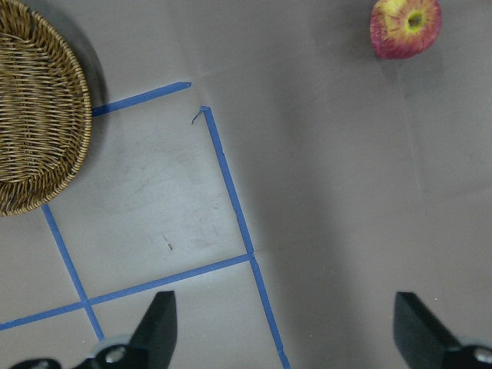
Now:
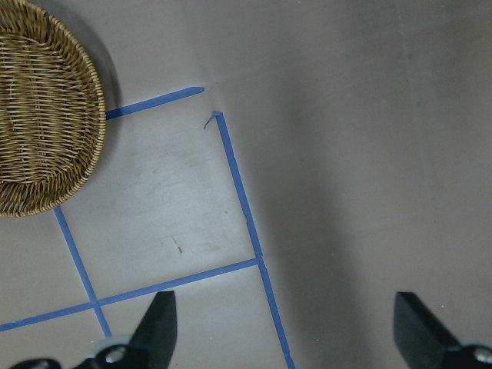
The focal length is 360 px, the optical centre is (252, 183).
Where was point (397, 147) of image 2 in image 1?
[386, 139]
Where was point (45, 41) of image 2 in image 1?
[30, 37]
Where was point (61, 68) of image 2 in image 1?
[46, 65]
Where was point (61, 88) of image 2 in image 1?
[47, 85]
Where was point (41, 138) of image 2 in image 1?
[28, 136]
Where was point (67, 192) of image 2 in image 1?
[54, 190]
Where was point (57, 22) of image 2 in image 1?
[40, 18]
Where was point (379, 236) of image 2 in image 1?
[371, 229]
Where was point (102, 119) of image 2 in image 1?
[88, 115]
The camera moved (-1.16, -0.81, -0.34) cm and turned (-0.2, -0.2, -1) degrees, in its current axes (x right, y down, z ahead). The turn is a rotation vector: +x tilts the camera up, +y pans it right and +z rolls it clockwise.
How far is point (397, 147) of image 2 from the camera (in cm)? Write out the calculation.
Match in image 1: (386, 139)
Lens distortion: small
With the camera's turn undone = (386, 139) rotated by (0.2, 0.2, 1) degrees = (388, 140)
Parallax in x = 388 - 397 = -9 px, too small to triangulate
Estimated depth ≈ 45.7 cm
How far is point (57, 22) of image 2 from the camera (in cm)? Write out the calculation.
Match in image 1: (40, 18)
Lens distortion: small
With the camera's turn undone = (40, 18) rotated by (0.2, 0.2, 1) degrees = (44, 13)
Parallax in x = 44 - 57 = -13 px
Pixels from centre = 44 - 252 = -208 px
Depth = (focal length × move right - pixels from centre × move ahead) / parallax = (360 × (-1.16) - (-208) × (-0.34)) / (-13) = (-417.6 - 70.72) / (-13) = -488.32 / (-13) = 37.6 cm
